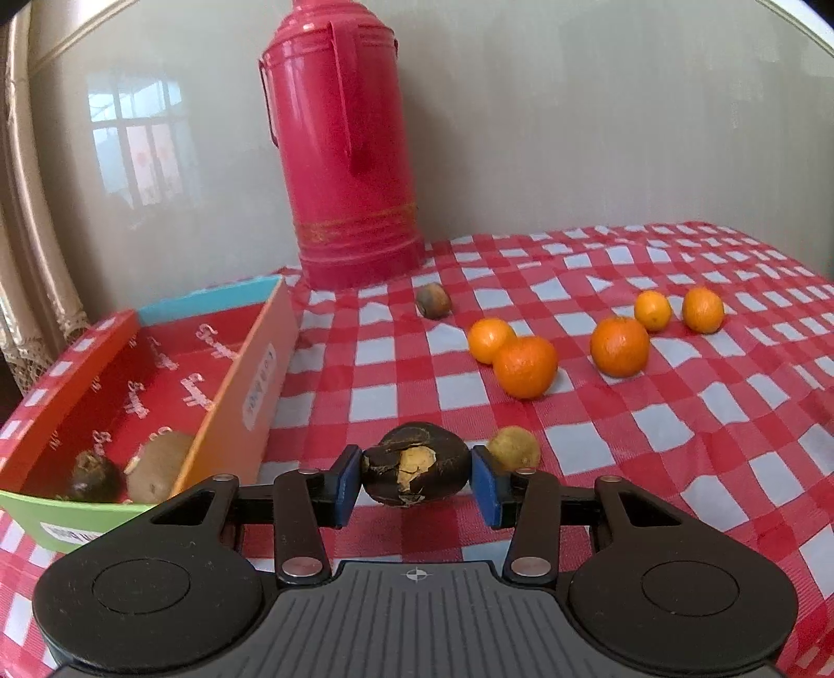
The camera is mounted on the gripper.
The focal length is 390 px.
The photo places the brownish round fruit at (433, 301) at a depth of 12.6 inches.
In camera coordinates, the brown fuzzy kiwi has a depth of 6.0 inches.
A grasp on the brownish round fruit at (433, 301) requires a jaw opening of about 1.2 inches.
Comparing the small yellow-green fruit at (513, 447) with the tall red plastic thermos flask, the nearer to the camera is the small yellow-green fruit.
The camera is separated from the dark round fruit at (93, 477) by 6.7 inches.
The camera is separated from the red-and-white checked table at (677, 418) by 7.6 inches.
